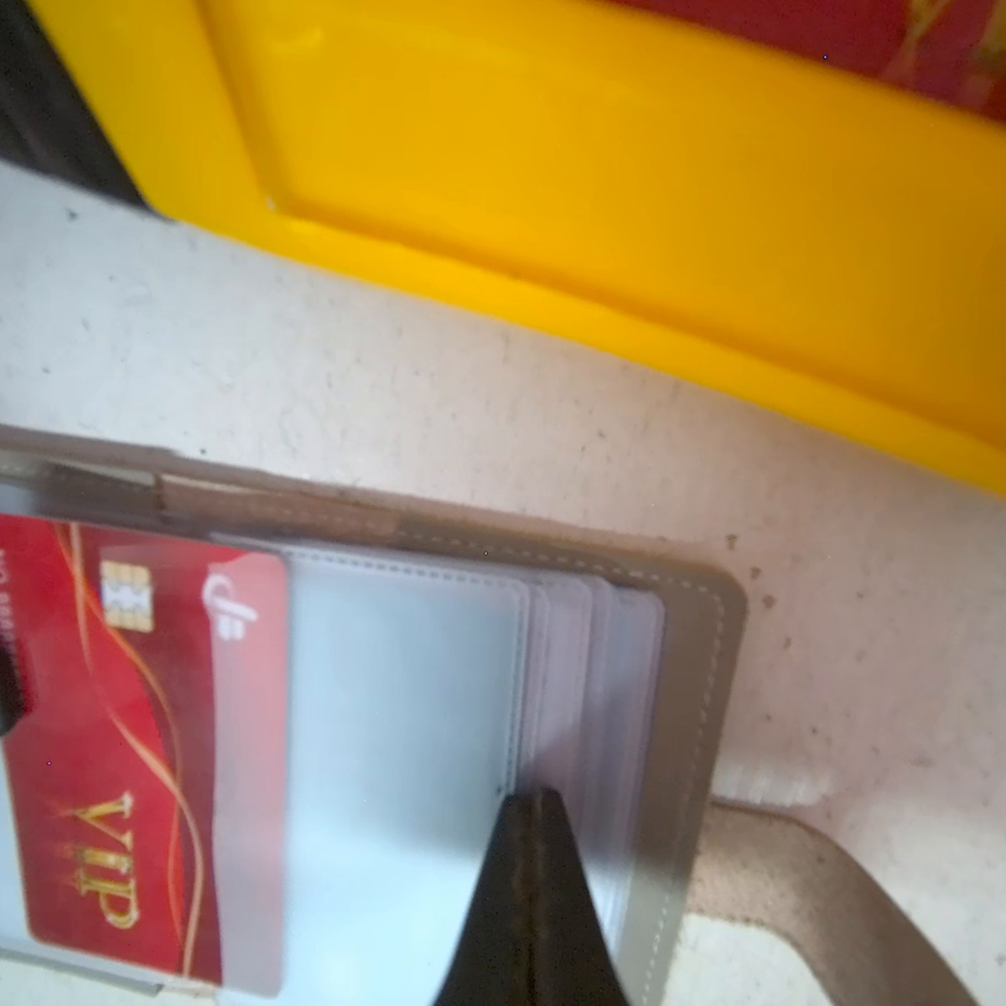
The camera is 3.6in above the table.
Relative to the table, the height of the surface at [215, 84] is 1.7in.
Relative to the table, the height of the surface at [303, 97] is 1.6in.
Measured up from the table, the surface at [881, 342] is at 1.4in.
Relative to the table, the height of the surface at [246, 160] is 1.5in.
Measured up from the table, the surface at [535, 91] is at 1.7in.
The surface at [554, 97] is 1.7in above the table.
